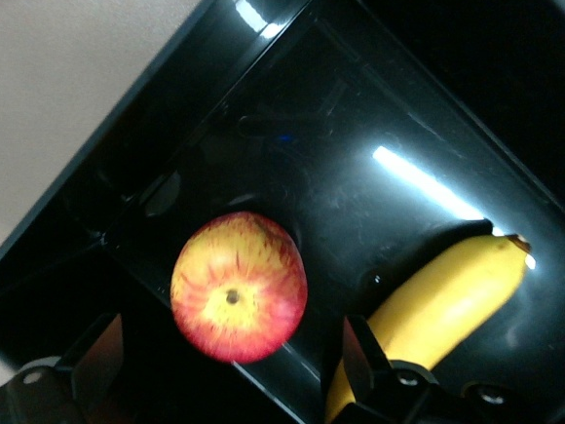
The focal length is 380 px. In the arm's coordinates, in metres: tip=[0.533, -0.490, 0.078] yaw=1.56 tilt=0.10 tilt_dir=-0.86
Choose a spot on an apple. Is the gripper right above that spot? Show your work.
Apple: pixel (239, 283)
Spot straight below the gripper: (236, 322)
Error right in the image ≈ 0.002 m
Error up in the image ≈ 0.020 m
Image right, in the arm's axes = (cos(yaw), sin(yaw)) = (cos(1.56), sin(1.56)) = (0.011, 1.000)
Image up, in the arm's axes = (-sin(yaw), cos(yaw)) = (-1.000, 0.011)
Move = error right * image right + error up * image up = 0.002 * (0.011, 1.000) + 0.020 * (-1.000, 0.011) = (-0.020, 0.002) m
New position = tip + move = (0.533, -0.490) + (-0.020, 0.002) = (0.513, -0.488) m
Distance to move = sqrt((-0.020)^2 + 0.002^2) = 0.02010 m
Lined up (within 0.02 m)? 0.02010 >= 0.02, so no
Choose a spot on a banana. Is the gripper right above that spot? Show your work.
Banana: pixel (469, 282)
Spot straight below the gripper: (236, 322)
Error right in the image ≈ 0.120 m
Error up in the image ≈ 0.007 m
Image right, in the arm's axes = (cos(yaw), sin(yaw)) = (cos(1.56), sin(1.56)) = (0.011, 1.000)
Image up, in the arm's axes = (-sin(yaw), cos(yaw)) = (-1.000, 0.011)
Move = error right * image right + error up * image up = 0.120 * (0.011, 1.000) + 0.007 * (-1.000, 0.011) = (-0.006, 0.120) m
New position = tip + move = (0.533, -0.490) + (-0.006, 0.120) = (0.527, -0.370) m
Distance to move = sqrt((-0.006)^2 + 0.120^2) = 0.120 m
Lined up (within 0.02 m)? 0.120 >= 0.02, so no
